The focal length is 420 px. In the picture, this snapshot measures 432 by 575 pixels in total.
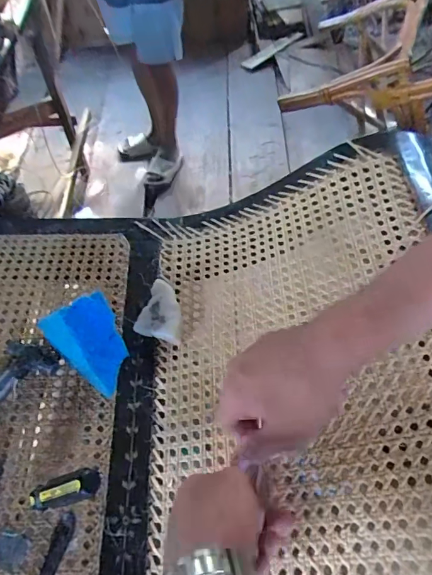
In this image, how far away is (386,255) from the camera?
414mm

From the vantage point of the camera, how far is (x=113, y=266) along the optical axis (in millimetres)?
549

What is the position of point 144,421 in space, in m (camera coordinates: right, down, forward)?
(-0.074, 0.139, 0.438)

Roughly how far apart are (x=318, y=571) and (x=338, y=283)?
248 mm

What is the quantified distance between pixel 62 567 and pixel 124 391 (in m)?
0.163

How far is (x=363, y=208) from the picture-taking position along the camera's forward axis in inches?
17.74

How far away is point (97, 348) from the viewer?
456 mm

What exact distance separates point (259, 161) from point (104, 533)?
1577 millimetres

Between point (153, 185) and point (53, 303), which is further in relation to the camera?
point (153, 185)

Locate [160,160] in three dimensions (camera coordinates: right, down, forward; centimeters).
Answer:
(-22.3, -51.0, 169.1)

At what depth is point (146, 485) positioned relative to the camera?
406mm

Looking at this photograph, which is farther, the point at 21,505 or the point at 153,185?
the point at 153,185

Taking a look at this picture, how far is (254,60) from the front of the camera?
2.119m

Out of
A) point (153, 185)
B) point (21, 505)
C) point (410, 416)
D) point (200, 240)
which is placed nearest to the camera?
point (410, 416)

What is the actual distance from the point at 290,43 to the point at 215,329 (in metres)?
2.106

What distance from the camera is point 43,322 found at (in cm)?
46.8

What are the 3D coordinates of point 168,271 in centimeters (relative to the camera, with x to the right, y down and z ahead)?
(-6.1, -2.1, 54.1)

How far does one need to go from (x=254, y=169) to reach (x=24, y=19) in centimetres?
91.1

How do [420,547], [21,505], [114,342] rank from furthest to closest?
[114,342], [21,505], [420,547]

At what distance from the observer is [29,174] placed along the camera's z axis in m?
1.602

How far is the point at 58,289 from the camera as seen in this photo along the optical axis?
52.2 centimetres

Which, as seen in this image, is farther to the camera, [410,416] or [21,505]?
[21,505]

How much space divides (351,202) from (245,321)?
173 millimetres
